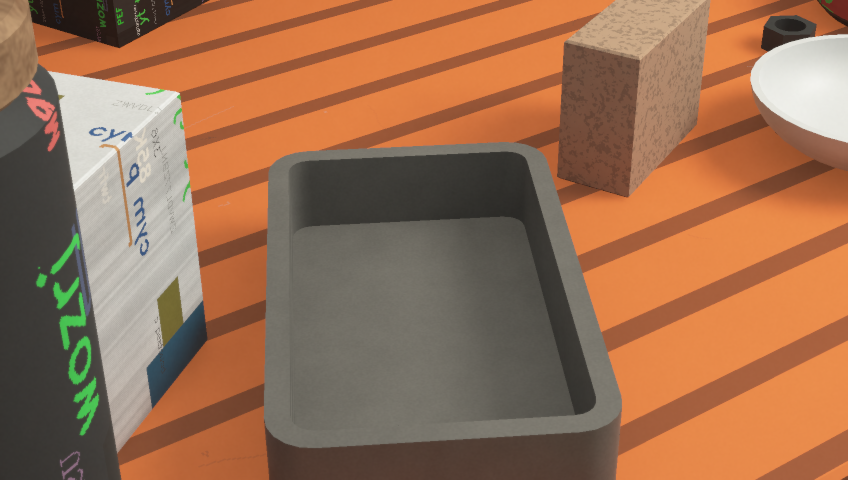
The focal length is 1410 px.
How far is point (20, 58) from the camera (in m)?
0.247
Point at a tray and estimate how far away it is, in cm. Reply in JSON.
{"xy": [430, 321], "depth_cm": 42.2}
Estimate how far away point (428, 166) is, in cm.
45.9
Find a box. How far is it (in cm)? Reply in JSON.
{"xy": [630, 91], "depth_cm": 46.5}
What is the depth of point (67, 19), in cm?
60.0
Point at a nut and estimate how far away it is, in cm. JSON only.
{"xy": [786, 31], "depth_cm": 57.7}
